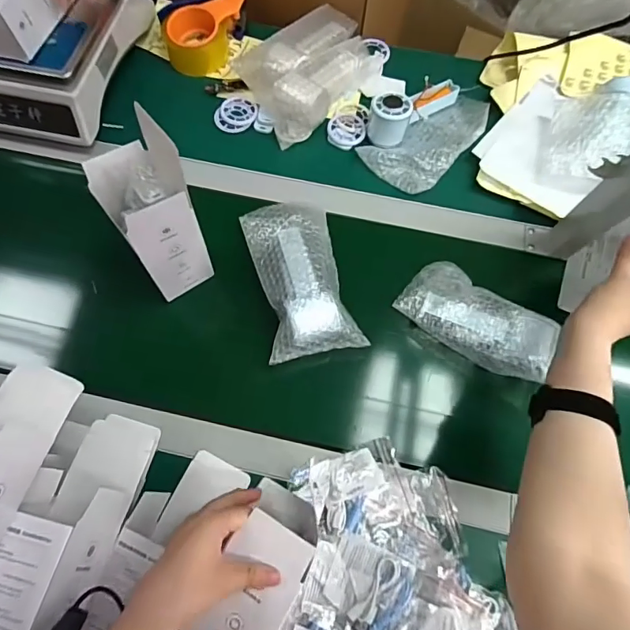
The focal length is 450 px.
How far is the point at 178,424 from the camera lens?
0.63 m

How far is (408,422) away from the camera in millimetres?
1272

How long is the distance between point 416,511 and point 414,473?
1.47 inches

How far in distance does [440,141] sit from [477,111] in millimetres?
85

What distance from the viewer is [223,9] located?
2.186ft

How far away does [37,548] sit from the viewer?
364 mm

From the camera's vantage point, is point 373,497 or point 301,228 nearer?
point 373,497

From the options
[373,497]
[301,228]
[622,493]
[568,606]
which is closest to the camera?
[568,606]

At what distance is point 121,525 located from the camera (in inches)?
16.96

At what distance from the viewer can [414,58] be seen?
71.5 centimetres

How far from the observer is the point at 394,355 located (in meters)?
1.26

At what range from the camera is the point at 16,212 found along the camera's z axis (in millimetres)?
803

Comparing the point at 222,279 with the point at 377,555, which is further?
the point at 222,279

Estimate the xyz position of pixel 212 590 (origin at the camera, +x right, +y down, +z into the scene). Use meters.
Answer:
(-0.079, 0.210, 0.360)

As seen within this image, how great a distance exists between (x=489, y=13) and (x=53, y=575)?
1767 millimetres

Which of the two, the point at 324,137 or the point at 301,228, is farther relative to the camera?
the point at 324,137

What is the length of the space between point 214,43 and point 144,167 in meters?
0.36

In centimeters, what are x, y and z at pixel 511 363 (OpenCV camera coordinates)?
(22.0, 5.3, 51.9)

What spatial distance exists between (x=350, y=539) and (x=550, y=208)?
49.7cm

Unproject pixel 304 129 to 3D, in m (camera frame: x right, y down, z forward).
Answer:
(-0.016, -0.268, 0.636)

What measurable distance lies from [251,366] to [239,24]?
0.57 m

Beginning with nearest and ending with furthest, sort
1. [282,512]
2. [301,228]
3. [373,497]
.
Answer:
[282,512] < [373,497] < [301,228]

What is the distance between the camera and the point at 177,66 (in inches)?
27.27
